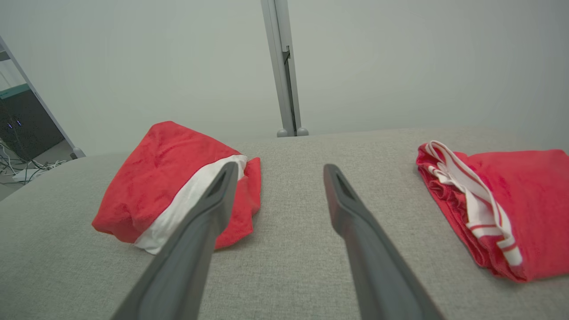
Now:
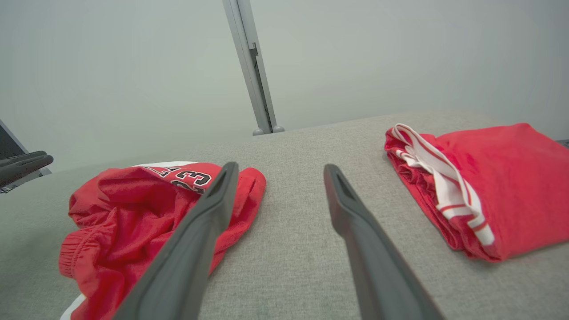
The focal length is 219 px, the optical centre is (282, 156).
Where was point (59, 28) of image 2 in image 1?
[105, 20]
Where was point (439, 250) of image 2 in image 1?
[466, 265]
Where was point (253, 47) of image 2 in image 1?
[286, 50]
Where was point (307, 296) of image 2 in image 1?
[339, 295]
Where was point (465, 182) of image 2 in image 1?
[496, 204]
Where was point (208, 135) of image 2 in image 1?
[234, 132]
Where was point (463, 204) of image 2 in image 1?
[493, 225]
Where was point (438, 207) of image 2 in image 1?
[468, 225]
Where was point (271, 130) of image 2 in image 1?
[295, 132]
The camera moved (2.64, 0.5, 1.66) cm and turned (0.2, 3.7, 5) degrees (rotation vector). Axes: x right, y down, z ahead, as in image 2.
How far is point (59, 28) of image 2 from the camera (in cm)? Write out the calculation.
Match in image 1: (105, 20)
Lens distortion: too large to triangulate
Depth by eye ≈ 59.8 cm
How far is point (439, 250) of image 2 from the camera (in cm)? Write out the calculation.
Match in image 1: (466, 265)
Lens distortion: too large to triangulate
Depth by eye ≈ 17.7 cm
